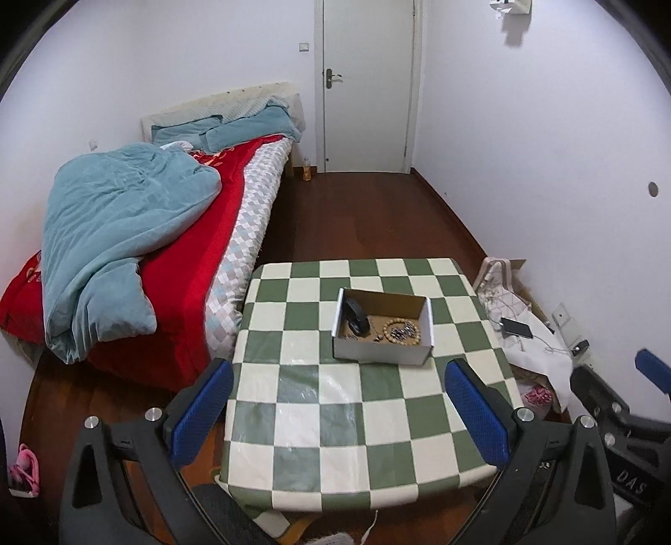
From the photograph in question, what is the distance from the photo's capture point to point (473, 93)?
3.483ft

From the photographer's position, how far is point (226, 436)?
13.65 inches

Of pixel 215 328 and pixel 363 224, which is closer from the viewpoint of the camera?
pixel 215 328

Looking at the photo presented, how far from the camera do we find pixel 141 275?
21.01 inches

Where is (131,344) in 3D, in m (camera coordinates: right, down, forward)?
(-0.547, 0.160, 0.506)

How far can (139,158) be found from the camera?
883 millimetres

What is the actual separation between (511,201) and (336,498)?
133.9cm

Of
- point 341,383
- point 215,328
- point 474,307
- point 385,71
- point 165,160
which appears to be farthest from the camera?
point 385,71

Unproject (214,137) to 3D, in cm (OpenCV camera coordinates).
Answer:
(-94.4, -112.5, 156.9)

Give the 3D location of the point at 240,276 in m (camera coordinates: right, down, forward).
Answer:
(-0.257, -0.020, 0.645)

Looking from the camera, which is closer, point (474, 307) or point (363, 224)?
point (474, 307)

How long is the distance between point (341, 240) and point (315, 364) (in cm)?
110.1

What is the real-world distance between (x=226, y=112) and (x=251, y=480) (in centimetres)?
238.6

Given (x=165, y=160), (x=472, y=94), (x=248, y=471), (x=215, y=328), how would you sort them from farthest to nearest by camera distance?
1. (x=472, y=94)
2. (x=165, y=160)
3. (x=215, y=328)
4. (x=248, y=471)

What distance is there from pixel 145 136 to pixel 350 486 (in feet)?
9.440

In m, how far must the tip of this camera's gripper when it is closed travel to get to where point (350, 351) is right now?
0.326

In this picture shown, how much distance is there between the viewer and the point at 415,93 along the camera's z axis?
1.758m

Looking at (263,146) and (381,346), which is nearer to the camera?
(381,346)

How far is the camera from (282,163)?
1.363 m

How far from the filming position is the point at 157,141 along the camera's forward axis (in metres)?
1.648

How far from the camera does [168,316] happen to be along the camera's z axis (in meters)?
0.480

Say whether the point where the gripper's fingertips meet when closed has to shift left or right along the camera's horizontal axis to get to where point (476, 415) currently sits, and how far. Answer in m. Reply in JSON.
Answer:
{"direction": "right", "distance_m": 0.052}

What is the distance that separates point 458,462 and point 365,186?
2088 millimetres

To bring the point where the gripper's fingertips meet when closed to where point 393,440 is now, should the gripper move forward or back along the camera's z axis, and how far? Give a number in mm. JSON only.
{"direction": "forward", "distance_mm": 223}

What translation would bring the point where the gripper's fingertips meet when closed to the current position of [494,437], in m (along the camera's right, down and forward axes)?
(0.053, 0.017, -0.067)

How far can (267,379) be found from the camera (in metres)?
0.433

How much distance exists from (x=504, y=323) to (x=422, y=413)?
619 mm
